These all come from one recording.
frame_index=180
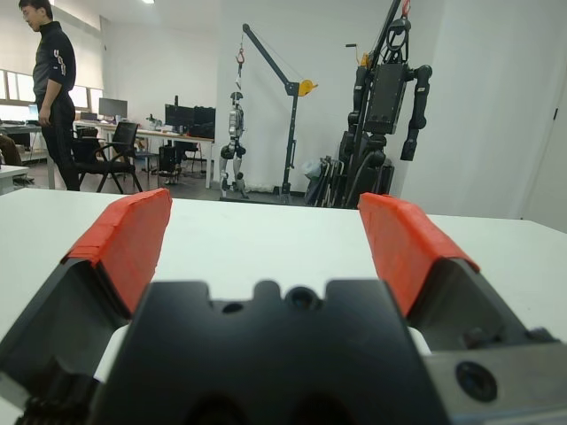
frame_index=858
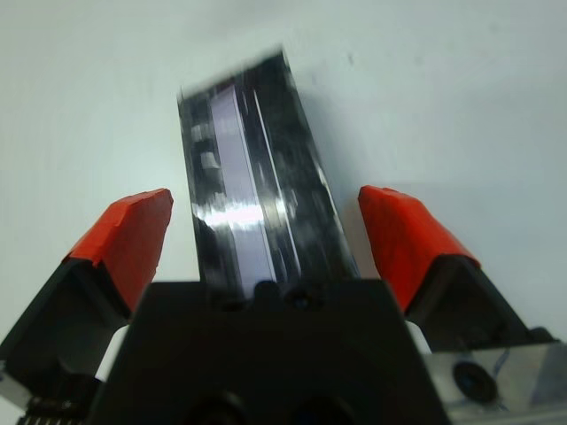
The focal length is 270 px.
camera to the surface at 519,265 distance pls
10 centimeters.
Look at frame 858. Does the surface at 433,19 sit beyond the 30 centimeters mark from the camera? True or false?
False.
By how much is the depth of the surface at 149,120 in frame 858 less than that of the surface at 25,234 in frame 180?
21 centimeters.
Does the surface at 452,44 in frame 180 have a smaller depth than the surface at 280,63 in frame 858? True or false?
False.
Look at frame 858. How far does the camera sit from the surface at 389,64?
13 centimeters.
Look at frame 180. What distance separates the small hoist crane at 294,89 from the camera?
261 centimeters.
